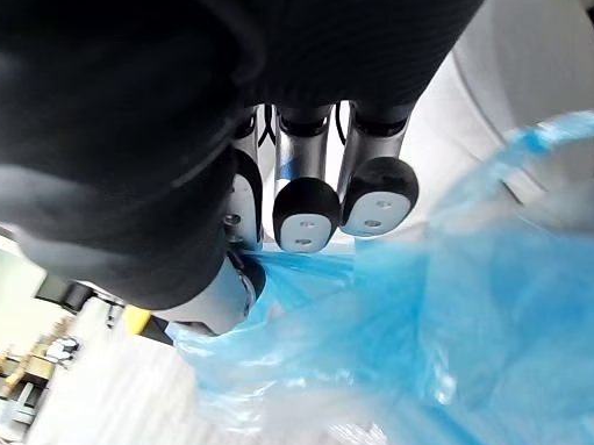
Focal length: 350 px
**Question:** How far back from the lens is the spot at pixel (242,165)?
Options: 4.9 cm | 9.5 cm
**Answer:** 9.5 cm

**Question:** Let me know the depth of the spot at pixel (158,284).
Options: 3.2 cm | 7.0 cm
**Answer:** 7.0 cm

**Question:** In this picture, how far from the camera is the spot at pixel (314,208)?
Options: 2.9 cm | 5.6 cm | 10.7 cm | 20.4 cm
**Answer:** 10.7 cm

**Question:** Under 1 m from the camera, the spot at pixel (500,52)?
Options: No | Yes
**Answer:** Yes

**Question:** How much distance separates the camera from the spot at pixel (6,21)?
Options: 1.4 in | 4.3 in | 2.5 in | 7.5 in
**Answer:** 1.4 in

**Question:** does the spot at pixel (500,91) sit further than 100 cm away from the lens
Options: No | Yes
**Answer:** No

